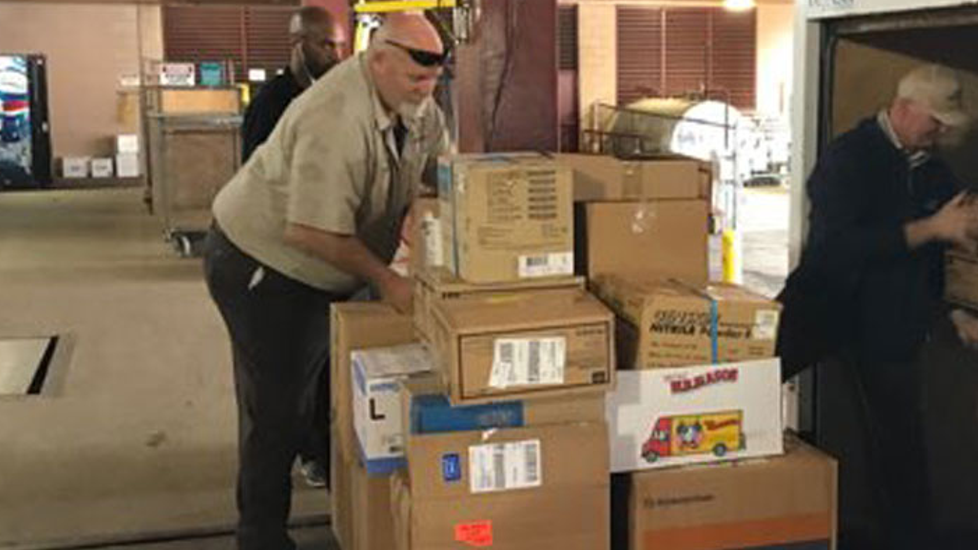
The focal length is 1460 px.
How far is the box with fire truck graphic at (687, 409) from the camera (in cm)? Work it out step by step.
Endpoints: (609, 423), (786, 408)
Real size ≈ 39.8 cm
Size in pixels = √((786 - 609)² + (423 - 408)²) = 178 px
Distance from the camera = focal length · real size / size in pixels = 1460 · 39.8 / 178 = 326.4 cm
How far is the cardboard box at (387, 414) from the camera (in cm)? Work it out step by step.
Endpoints: (388, 346), (393, 469)
Real size ≈ 28.8 cm
Size in pixels = √((393 - 388)² + (469 - 346)²) = 123 px
Distance from the camera = focal length · real size / size in pixels = 1460 · 28.8 / 123 = 341.9 cm
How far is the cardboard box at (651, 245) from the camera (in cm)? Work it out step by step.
Endpoints: (575, 240), (709, 240)
Real size ≈ 31.6 cm
Size in pixels = 709 - 575 = 134 px
Distance from the camera = focal length · real size / size in pixels = 1460 · 31.6 / 134 = 344.3 cm
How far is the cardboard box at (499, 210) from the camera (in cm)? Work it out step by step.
Endpoints: (440, 216), (574, 216)
Real size ≈ 29.5 cm
Size in pixels = 574 - 440 = 134 px
Distance from the camera = focal length · real size / size in pixels = 1460 · 29.5 / 134 = 321.4 cm
